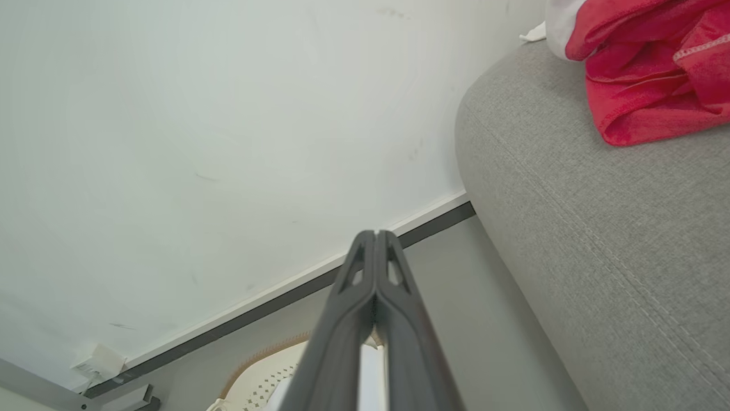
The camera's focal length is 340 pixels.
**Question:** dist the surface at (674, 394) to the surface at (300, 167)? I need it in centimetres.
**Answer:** 58.4

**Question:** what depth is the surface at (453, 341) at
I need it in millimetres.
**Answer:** 553

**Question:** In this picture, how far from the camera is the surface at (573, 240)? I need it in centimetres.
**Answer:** 22.4

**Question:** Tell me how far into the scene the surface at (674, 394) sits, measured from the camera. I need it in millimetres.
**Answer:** 152

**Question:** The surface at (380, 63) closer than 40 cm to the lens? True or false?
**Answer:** false

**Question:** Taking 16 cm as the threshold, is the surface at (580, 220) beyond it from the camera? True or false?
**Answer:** true

